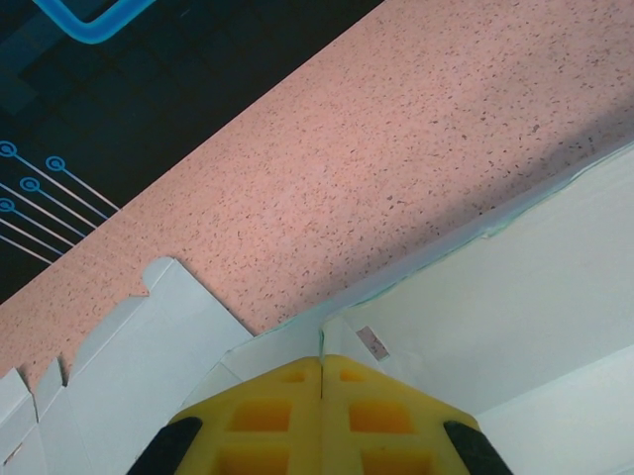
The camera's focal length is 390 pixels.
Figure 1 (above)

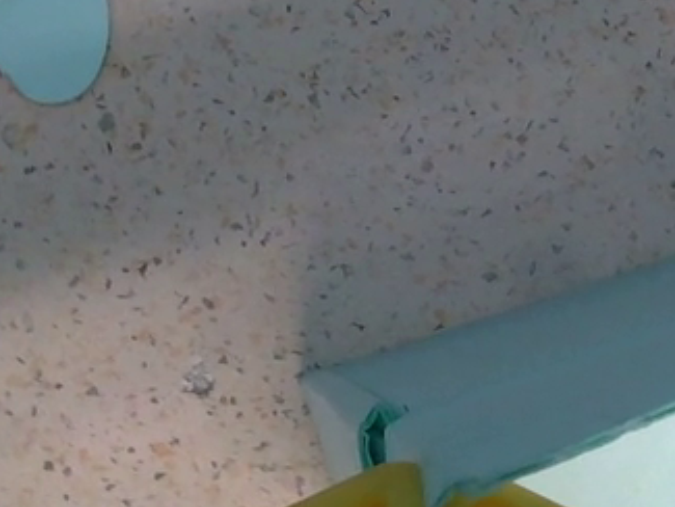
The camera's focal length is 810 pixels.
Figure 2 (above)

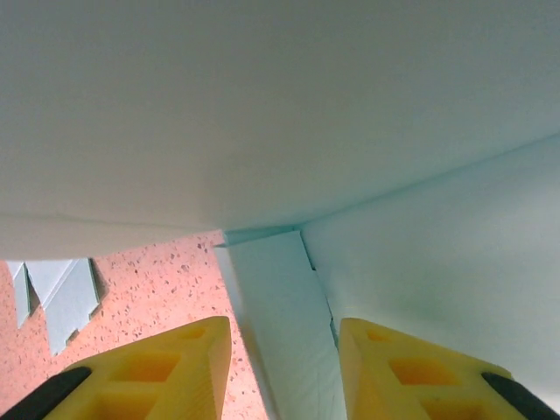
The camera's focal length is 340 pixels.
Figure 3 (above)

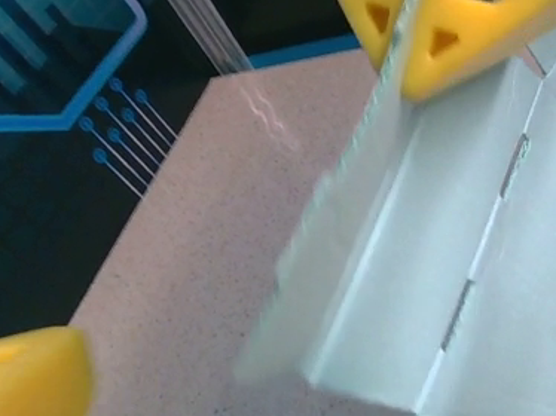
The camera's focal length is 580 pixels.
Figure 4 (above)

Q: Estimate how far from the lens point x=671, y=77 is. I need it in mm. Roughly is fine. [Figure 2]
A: 233 millimeters
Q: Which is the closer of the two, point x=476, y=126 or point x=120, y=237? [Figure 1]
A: point x=476, y=126
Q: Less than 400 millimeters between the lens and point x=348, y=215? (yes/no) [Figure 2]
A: yes
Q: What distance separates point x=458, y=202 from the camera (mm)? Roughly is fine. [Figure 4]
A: 143 millimeters
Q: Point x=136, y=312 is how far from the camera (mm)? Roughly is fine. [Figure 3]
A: 198 millimeters
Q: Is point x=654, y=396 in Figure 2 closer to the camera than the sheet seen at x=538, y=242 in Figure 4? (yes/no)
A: yes
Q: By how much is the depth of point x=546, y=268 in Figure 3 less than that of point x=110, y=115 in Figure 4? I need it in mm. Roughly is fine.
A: 683 millimeters
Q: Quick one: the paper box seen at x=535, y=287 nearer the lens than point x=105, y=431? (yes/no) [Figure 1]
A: yes
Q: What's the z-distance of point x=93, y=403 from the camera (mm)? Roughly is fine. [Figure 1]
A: 310 millimeters
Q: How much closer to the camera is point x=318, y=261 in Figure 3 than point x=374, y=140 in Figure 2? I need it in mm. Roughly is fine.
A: 96 millimeters
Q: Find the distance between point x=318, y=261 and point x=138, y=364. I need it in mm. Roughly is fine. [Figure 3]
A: 72 millimeters
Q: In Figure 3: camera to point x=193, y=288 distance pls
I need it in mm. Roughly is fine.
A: 167 millimeters
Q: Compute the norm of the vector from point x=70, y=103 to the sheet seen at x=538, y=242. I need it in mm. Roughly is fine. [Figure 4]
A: 656 millimeters
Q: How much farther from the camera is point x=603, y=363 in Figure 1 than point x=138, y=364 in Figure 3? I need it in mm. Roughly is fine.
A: 82 millimeters
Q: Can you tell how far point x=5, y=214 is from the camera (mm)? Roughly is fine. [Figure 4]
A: 656 millimeters
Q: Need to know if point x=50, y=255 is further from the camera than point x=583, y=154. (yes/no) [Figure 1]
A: yes
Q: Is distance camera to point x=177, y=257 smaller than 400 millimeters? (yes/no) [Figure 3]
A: yes
